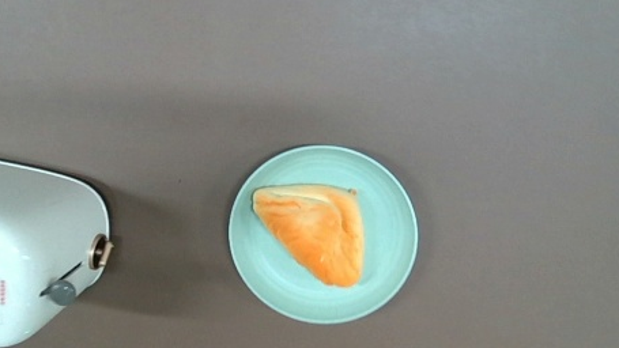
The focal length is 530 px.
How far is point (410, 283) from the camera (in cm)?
58.3
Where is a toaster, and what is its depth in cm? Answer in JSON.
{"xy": [8, 222], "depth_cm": 46.1}
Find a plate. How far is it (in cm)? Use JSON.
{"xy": [391, 241], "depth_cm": 56.2}
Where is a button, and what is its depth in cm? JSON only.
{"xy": [61, 291], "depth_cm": 46.9}
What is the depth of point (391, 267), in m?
0.566
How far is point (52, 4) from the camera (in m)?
0.553
